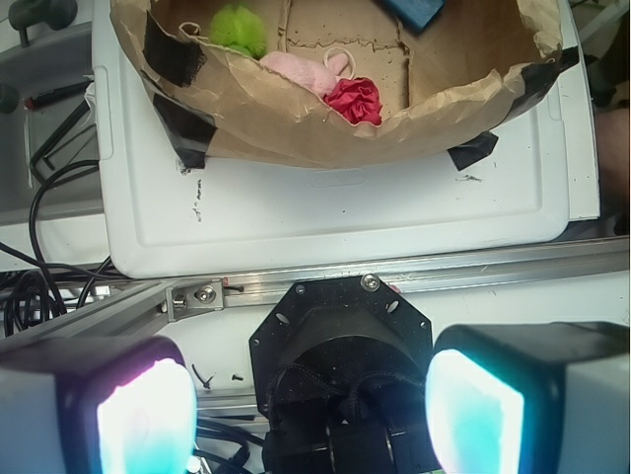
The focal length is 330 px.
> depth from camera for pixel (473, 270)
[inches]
Close to 11 in.
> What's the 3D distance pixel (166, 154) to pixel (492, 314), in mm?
Estimated: 320 mm.
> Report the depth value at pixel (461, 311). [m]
About 0.28 m from the camera.
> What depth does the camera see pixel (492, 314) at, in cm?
Somewhere near 28 cm.
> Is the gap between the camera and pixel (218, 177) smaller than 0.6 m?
yes
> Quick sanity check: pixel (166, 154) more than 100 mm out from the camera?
yes
